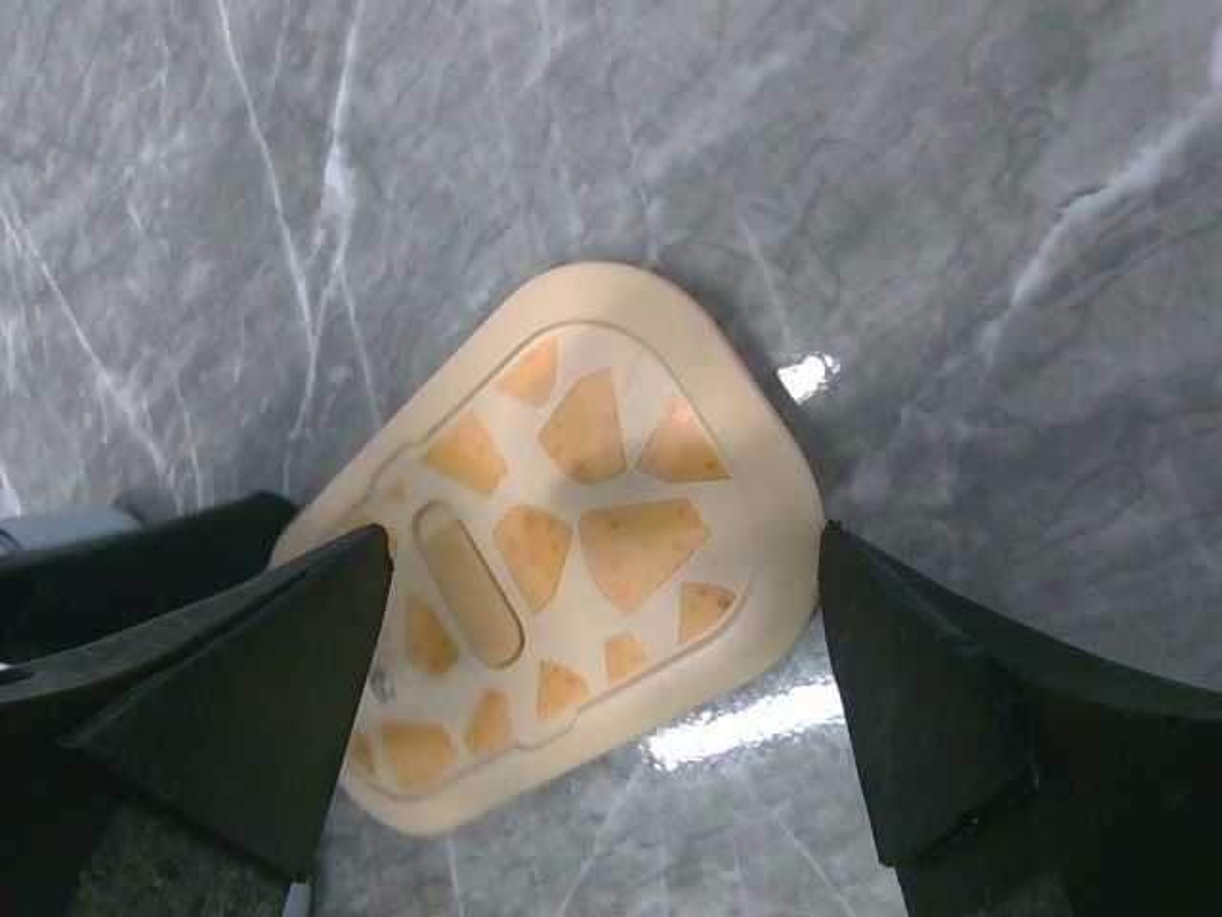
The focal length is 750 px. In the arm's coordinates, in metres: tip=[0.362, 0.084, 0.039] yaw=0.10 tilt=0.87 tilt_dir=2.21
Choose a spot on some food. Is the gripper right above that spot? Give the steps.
Food: at (638, 543)
Where the gripper would land: (651, 525)
Offset right in the picture ≈ -0.003 m
Offset up in the picture ≈ -0.005 m
Picture right, in the arm's axes = (cos(yaw), sin(yaw)) = (cos(0.10), sin(0.10)) = (0.995, 0.100)
Picture up, in the arm's axes = (-sin(yaw), cos(yaw)) = (-0.100, 0.995)
Move = offset right * picture right + offset up * picture up = -0.003 * (0.995, 0.100) + (-0.005) * (-0.100, 0.995) = (-0.002, -0.005) m
New position = tip + move = (0.362, 0.084) + (-0.002, -0.005) = (0.360, 0.079) m
Distance to move = sqrt((-0.002)^2 + (-0.005)^2) = 0.005 m
Lined up (within 0.02 m)? 0.005 < 0.02, so yes
